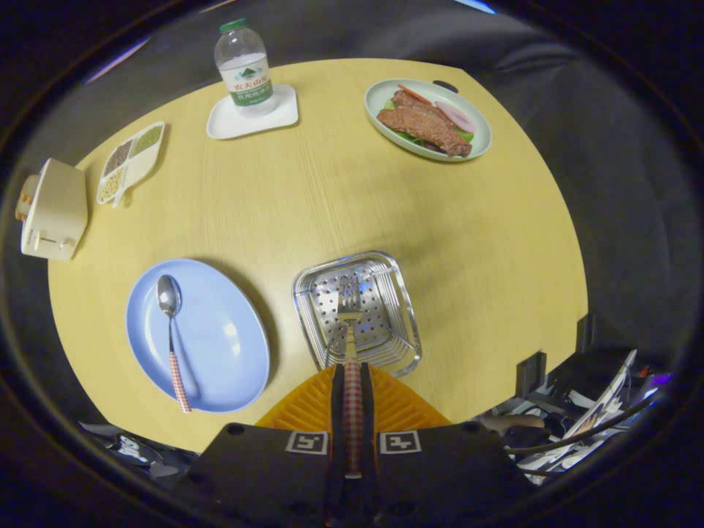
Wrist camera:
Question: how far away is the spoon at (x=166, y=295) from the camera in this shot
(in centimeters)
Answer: 21.9 cm.

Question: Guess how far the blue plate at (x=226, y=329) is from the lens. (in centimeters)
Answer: 23.6 cm.

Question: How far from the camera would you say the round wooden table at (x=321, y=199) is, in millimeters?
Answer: 274 mm.

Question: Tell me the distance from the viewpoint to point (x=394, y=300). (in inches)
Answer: 8.8 in.

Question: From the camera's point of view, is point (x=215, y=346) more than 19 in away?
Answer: No.

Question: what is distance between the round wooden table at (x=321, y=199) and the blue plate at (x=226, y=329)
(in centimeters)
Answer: 20.6 cm.

